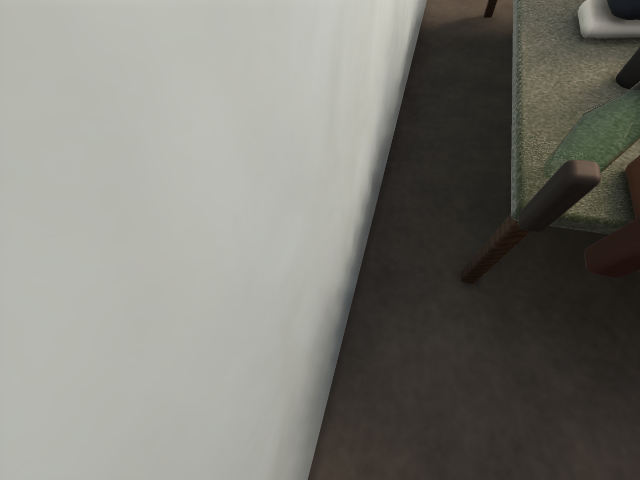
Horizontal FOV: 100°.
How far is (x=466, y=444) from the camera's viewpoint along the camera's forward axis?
1012mm

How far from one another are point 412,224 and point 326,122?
1.11 m

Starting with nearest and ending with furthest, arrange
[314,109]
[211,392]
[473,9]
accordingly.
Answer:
1. [211,392]
2. [314,109]
3. [473,9]

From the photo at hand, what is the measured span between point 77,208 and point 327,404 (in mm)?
1244

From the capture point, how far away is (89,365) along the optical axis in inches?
6.11

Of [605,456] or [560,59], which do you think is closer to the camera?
[560,59]

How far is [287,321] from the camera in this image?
18.43 inches

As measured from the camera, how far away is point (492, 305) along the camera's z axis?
1.21m

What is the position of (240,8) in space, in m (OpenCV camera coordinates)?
(-0.064, -0.186, 0.216)

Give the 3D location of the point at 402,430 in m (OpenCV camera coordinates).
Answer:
(0.325, 0.749, 1.062)

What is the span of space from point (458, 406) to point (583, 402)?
44.5 centimetres

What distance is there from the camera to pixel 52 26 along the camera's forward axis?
11.3 centimetres

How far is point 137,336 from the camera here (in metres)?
0.18

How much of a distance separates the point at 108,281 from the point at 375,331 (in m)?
1.22

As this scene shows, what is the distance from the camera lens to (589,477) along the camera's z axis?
92.1 centimetres

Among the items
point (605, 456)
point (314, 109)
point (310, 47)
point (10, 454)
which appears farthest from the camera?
point (605, 456)

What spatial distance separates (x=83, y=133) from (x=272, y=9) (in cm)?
22.1

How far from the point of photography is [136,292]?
175 millimetres

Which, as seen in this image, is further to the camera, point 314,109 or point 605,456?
point 605,456

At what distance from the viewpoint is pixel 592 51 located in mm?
795

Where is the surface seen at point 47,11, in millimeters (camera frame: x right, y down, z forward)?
(-112, -94, 111)

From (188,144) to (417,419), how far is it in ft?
4.16

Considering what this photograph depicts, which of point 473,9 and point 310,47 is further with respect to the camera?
point 473,9
